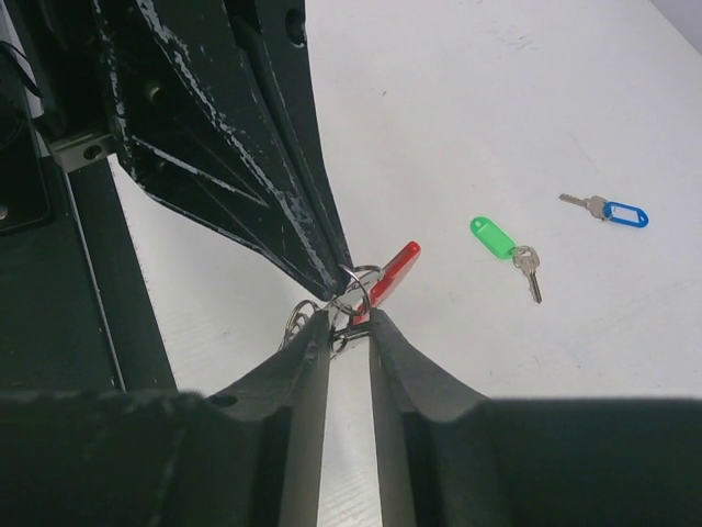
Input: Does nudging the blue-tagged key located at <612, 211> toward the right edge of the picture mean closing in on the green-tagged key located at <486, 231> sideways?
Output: no
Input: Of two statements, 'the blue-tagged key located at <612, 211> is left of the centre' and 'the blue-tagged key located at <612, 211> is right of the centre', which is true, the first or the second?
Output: the second
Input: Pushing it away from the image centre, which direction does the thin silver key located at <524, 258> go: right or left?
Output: right
